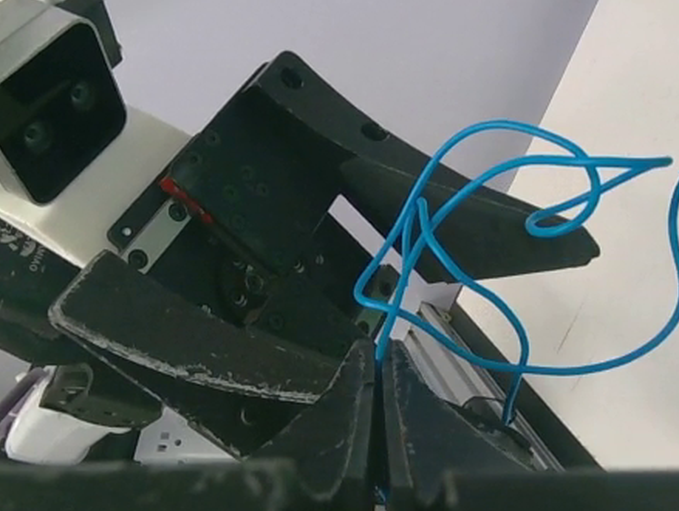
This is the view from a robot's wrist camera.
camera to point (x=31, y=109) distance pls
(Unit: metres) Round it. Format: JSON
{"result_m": 0.16}
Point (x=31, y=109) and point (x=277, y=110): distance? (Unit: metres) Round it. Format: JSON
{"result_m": 0.07}
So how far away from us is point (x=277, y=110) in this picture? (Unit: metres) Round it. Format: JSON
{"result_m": 0.20}
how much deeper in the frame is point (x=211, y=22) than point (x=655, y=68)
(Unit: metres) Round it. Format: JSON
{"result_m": 0.13}
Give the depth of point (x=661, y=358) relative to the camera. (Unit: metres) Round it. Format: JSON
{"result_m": 0.41}
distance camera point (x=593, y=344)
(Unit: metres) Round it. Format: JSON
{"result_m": 0.48}
